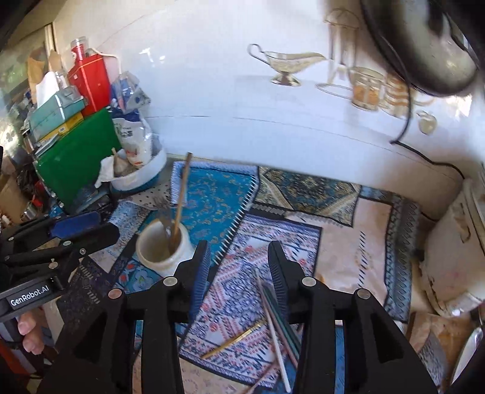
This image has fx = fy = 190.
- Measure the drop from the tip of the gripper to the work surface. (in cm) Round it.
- The drop is 21cm.
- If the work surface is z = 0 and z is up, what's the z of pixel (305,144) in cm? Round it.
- It's 13cm up.
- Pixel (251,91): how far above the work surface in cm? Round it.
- Its height is 23cm.
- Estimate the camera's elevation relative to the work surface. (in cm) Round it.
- The camera is at 33cm.
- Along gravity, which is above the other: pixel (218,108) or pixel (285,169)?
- Pixel (218,108) is higher.
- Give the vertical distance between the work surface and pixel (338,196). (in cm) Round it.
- Its height is 3cm.
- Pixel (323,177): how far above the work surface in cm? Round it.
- It's 6cm up.
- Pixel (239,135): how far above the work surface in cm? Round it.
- It's 13cm up.
